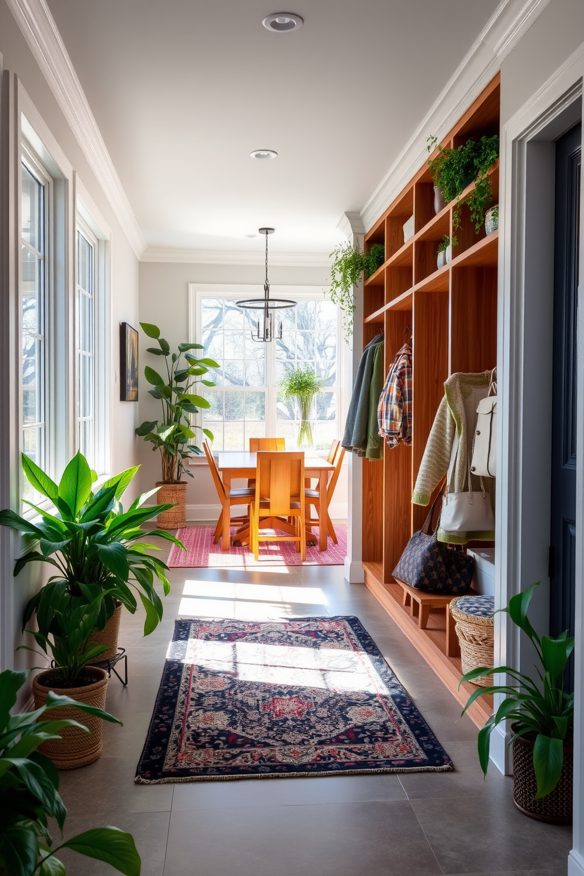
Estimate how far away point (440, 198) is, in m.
3.52
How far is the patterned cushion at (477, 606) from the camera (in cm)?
296.9
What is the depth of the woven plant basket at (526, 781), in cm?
213.1
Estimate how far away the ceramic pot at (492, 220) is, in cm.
284.5
